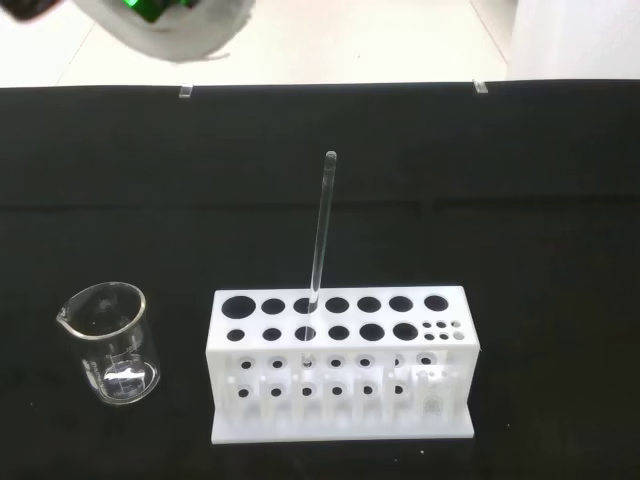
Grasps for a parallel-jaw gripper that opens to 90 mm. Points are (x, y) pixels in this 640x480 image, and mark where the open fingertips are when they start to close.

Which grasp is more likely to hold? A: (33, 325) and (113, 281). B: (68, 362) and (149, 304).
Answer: B

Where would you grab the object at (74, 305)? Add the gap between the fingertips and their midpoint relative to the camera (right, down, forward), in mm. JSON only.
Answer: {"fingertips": [[55, 350], [158, 314]], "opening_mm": 90, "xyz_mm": [-190, 81, 546]}

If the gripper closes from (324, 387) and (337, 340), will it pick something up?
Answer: No

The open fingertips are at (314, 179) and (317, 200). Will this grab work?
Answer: Yes

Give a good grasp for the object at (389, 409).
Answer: [[304, 177], [334, 208]]

